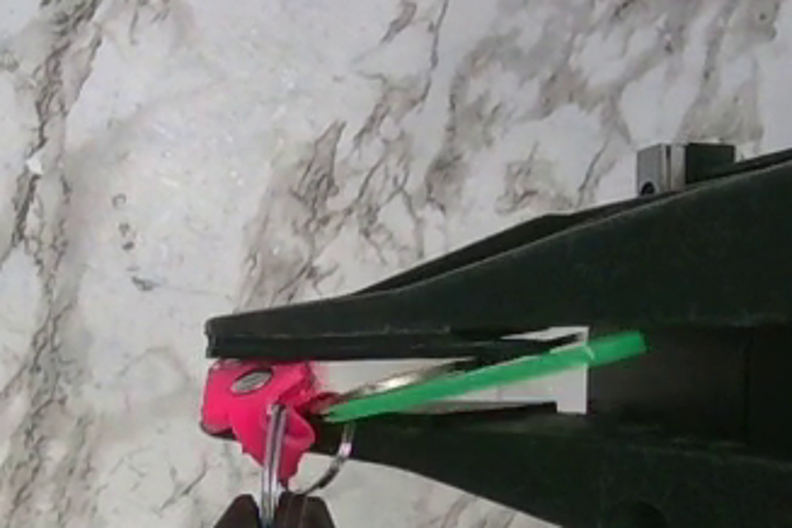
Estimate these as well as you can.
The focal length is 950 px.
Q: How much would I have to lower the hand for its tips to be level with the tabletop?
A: 26.2 cm
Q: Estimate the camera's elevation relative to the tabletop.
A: 41.0 cm
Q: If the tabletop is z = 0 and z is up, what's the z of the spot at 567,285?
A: 27.9 cm
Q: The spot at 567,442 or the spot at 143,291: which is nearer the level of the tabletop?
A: The spot at 143,291
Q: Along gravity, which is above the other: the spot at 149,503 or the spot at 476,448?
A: The spot at 476,448
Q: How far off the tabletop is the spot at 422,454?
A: 26.2 cm
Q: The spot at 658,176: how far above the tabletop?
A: 23.8 cm
